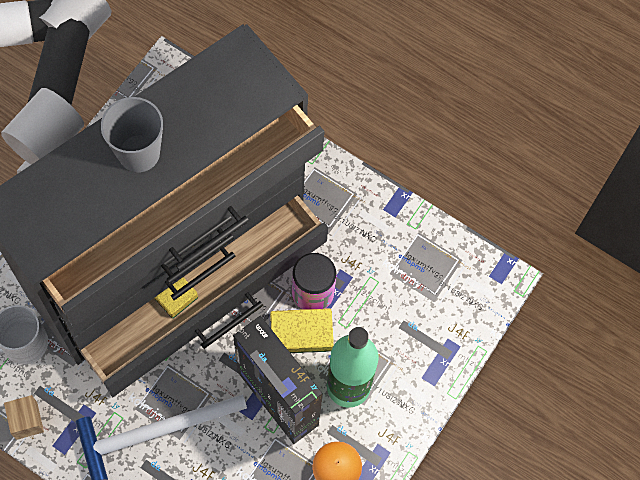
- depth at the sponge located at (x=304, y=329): 7.3 feet.
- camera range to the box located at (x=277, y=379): 6.5 feet.
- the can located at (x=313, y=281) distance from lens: 7.1 feet.
